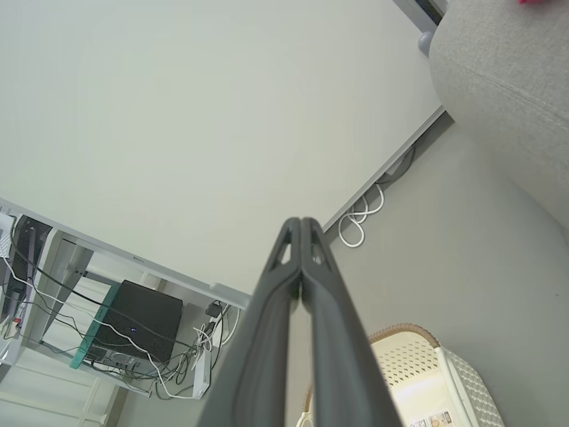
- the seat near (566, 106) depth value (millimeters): 179
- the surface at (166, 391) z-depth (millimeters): 1719
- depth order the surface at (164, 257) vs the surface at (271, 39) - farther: surface at (164, 257)
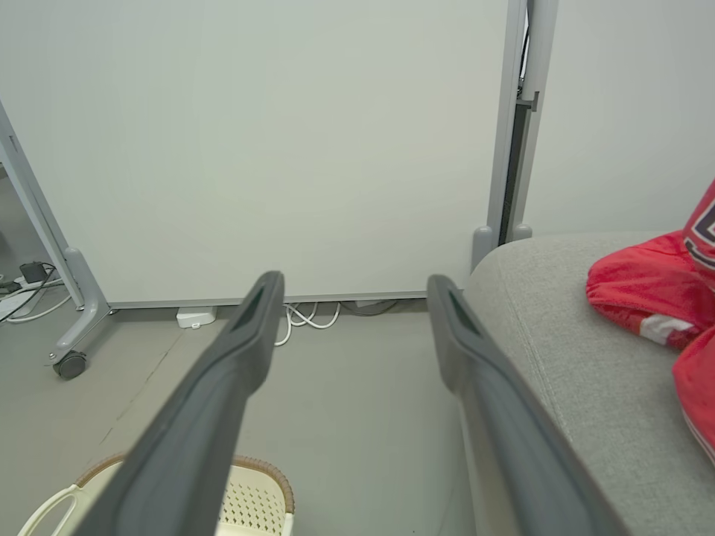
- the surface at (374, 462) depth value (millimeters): 605
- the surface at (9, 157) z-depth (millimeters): 742
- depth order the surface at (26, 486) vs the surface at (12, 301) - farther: surface at (12, 301)
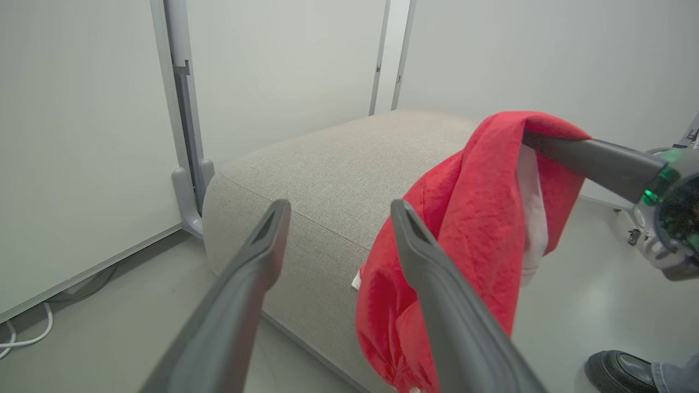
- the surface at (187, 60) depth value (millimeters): 628
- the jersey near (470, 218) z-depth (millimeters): 133
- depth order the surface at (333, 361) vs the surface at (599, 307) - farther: surface at (599, 307)
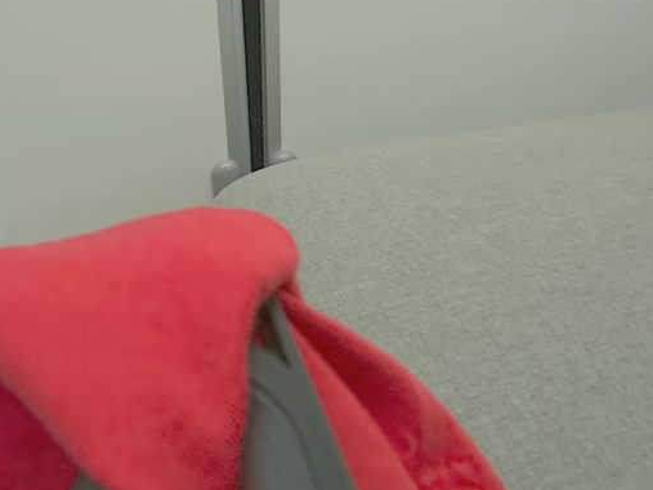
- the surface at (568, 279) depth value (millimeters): 379
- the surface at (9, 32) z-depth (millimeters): 657
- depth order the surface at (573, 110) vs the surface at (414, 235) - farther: surface at (573, 110)
